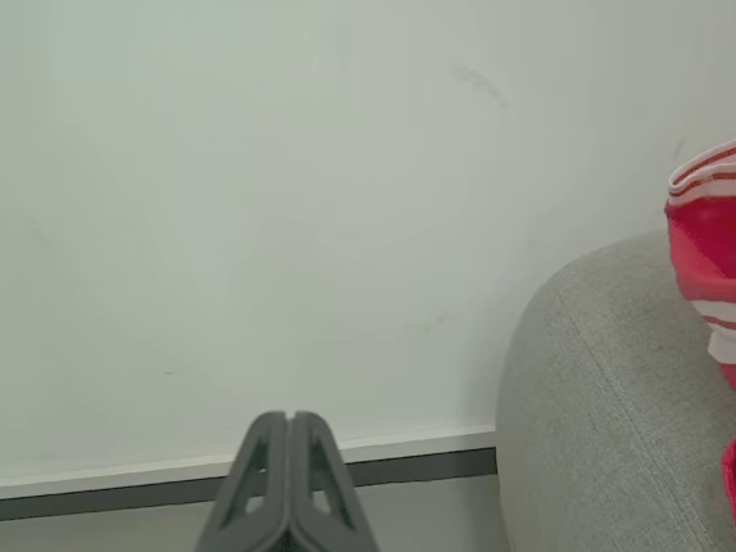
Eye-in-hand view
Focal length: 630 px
The spot at <618, 9> sits 54.2 cm from the camera.
Between the spot at <319, 200> and the spot at <601, 460>, the object deeper in the scene is the spot at <319, 200>.
The distance from the camera to the spot at <385, 177> comes out to 59.1 cm.
Going straight from the spot at <618, 9> to the spot at <601, 460> covers 37.7 cm.
From the viewpoint of this photo, the spot at <672, 30> is 54.9 cm away.
The camera sees the spot at <72, 317> at a depth of 64.0 cm.
The estimated depth of the spot at <105, 475> from the camera is 72.7 cm.
